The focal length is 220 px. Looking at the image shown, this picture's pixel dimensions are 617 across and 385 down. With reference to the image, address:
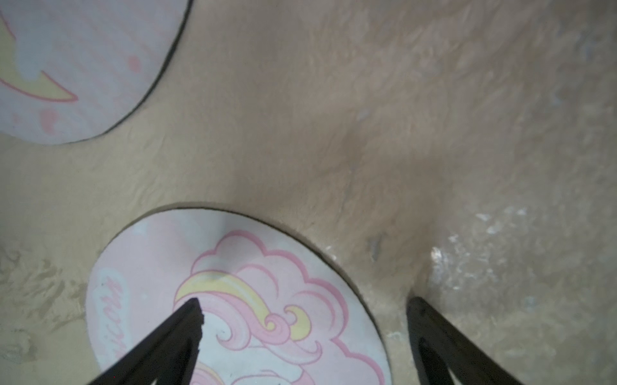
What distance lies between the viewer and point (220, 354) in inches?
4.94

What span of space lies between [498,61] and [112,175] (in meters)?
0.17

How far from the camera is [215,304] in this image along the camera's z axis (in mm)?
118

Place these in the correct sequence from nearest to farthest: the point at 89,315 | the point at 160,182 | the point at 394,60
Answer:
the point at 394,60, the point at 160,182, the point at 89,315

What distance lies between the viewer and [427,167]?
8.5 centimetres

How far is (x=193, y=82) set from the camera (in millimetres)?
92

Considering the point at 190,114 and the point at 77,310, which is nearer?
the point at 190,114

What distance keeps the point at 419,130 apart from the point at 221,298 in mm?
121

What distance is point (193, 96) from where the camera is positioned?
0.09m

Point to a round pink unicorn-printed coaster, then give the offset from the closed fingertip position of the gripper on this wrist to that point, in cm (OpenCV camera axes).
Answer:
(267,266), offset (-1.9, -1.6, 1.2)

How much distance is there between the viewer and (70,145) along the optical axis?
0.11 meters

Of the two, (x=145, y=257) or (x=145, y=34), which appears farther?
(x=145, y=257)

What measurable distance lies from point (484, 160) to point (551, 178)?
24 millimetres

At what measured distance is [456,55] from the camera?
0.07m

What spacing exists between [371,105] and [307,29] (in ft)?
0.12

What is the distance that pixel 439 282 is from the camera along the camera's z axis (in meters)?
0.10

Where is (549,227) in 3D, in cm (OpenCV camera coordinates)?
(9.4, 1.3, 8.3)

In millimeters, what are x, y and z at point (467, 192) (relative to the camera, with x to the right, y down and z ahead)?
(64, 0, 85)

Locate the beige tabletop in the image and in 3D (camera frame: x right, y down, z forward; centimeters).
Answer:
[400,133], at (3.7, -2.1, 8.4)
